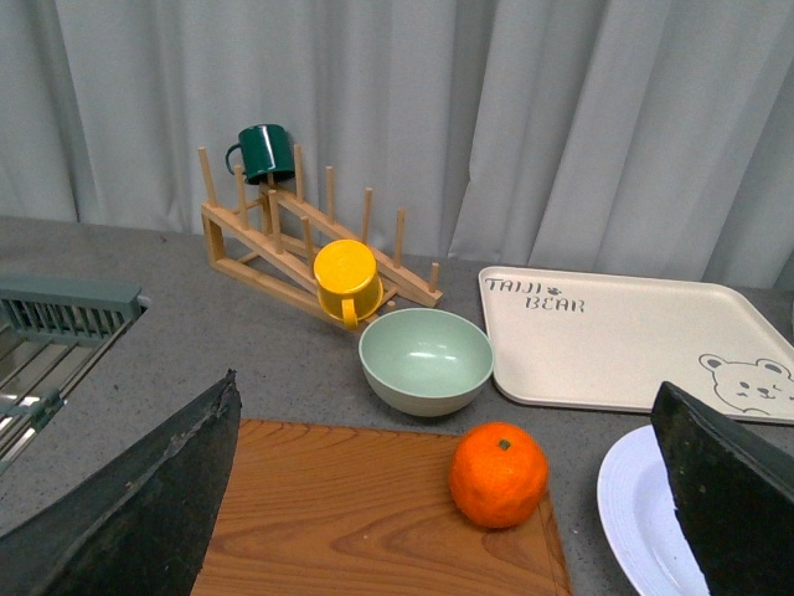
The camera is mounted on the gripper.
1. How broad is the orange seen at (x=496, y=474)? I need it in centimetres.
Just about 7.5 cm.
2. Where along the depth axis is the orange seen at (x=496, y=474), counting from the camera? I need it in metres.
0.359 m or so.
